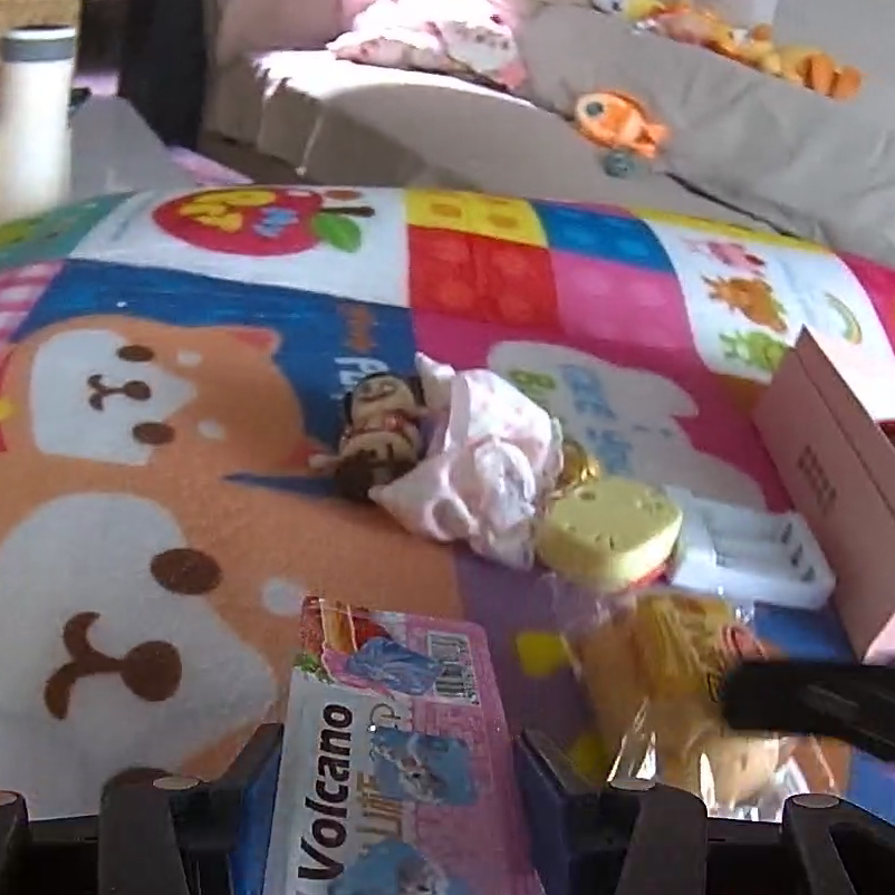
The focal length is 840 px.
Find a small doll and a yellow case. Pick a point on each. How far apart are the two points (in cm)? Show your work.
Small doll: pixel (386, 440), depth ≈ 30.2 cm
Yellow case: pixel (604, 536), depth ≈ 28.6 cm
Offset across the image ≈ 8.4 cm
Depth offset = 30.2 - 28.6 = 1.6 cm
Straight-line distance = √(offset across the image² + depth offset²) = √(8.4² + 1.6²) = 8.6 cm
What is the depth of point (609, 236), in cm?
56.5
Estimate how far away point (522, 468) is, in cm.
29.7
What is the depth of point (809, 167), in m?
1.235
